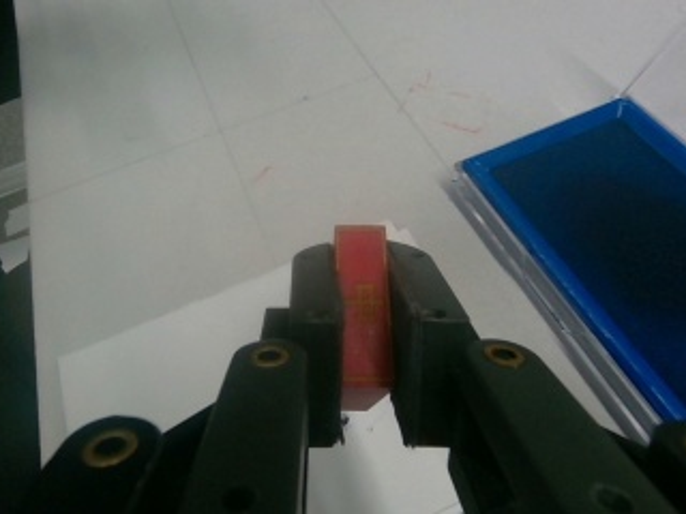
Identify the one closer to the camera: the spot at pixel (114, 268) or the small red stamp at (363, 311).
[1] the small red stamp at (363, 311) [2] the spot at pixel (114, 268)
[1]
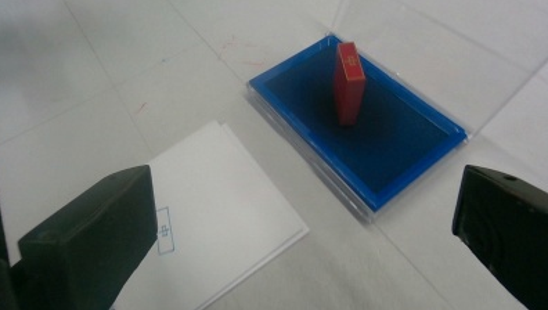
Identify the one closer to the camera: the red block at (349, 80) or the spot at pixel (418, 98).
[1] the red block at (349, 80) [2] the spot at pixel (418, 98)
[1]
